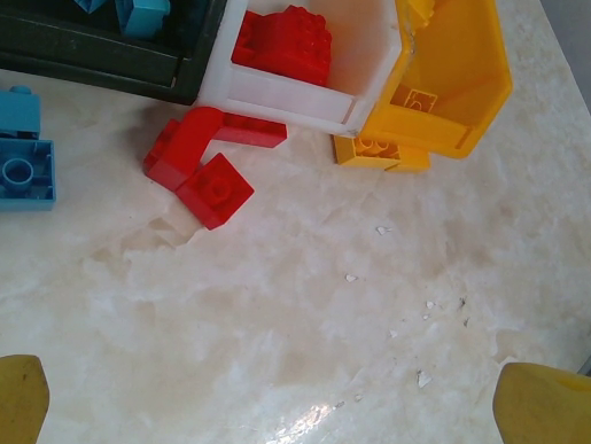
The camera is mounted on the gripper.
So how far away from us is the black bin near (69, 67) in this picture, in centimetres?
Approximately 22.2 centimetres.
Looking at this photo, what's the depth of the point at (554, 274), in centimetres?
Approximately 47.8 centimetres.
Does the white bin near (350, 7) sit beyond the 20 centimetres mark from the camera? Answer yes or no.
Yes.
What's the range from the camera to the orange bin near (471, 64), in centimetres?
Approximately 37.8 centimetres.
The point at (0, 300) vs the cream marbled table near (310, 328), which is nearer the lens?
The point at (0, 300).
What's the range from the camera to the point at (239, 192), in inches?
Approximately 10.6 inches.
